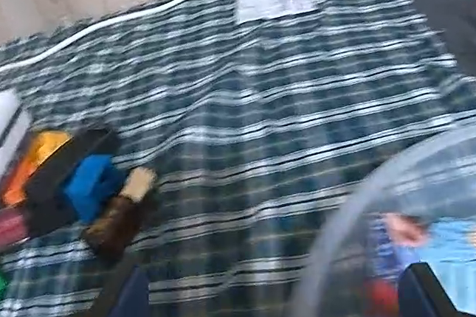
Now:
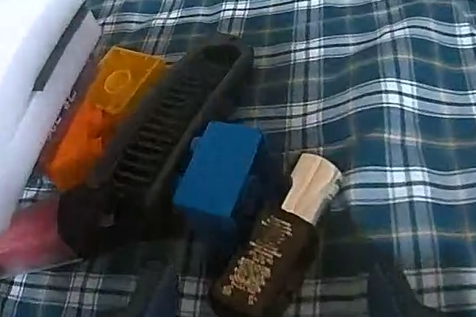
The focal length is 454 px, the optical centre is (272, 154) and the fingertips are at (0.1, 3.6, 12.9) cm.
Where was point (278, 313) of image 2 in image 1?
[121, 248]
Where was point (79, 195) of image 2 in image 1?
[19, 204]
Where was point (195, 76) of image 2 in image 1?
[83, 140]
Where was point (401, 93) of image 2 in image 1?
[196, 134]
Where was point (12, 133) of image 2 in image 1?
out of view
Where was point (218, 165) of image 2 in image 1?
[87, 174]
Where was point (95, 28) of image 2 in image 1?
[29, 117]
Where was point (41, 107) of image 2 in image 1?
[0, 157]
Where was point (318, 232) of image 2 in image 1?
[141, 206]
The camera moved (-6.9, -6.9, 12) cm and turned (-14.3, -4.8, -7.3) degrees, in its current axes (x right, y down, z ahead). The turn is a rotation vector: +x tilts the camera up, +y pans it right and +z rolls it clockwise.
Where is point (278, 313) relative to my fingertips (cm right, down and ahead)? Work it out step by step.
Same point in image 1: (121, 248)
Lens distortion: large, but it has little effect on this depth
With the camera's turn undone = (121, 248) rotated by (14.3, 4.8, 7.3) degrees = (161, 116)
Shift in y = 116 - 313 = -197 px
Pixels from centre = 116 - 154 = -38 px
Depth = (focal length · move down - pixels from centre · move ahead) / shift = (454 · (-6.9) - (-38) · 12) / (-197) = (-3132.6 - (-456)) / (-197) = -2676.6 / (-197) = 13.6 cm
Right of the camera ≈ 0.2 cm
Down from the camera ≈ 5.0 cm
Offset = (right, down, depth) - fingertips = (0.2, 5.0, 13.6) - (0.1, 3.6, 12.9) = (0.1, 1.4, 0.7) cm
Between the fingers? maybe
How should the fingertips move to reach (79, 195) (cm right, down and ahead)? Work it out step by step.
Same point in image 1: (19, 204)
Lens distortion: large, but it has little effect on this depth
With the camera's turn undone = (19, 204) rotated by (14.3, 4.8, 7.3) degrees = (67, 61)
Shift in y = 61 - 195 = -134 px
Pixels from centre = 61 - 154 = -93 px
Depth = (focal length · move down - pixels from centre · move ahead) / shift = (454 · (-6.9) - (-93) · 12) / (-134) = (-3132.6 - (-1116)) / (-134) = -2016.6 / (-134) = 15.0 cm
Right of the camera ≈ -6.9 cm
Down from the camera ≈ 1.5 cm
Offset = (right, down, depth) - fingertips = (-6.9, 1.5, 15.0) - (0.1, 3.6, 12.9) = (-7.0, -2.1, 2.1) cm
Between the fingers? no
